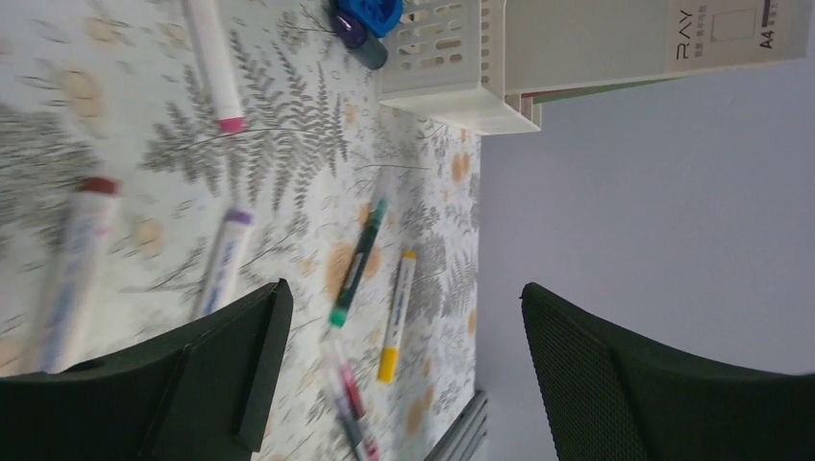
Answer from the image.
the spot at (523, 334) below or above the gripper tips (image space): Below.
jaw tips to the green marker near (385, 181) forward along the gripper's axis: 19.3 centimeters.
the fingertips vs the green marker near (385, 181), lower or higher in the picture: Lower.
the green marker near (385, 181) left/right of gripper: Left.
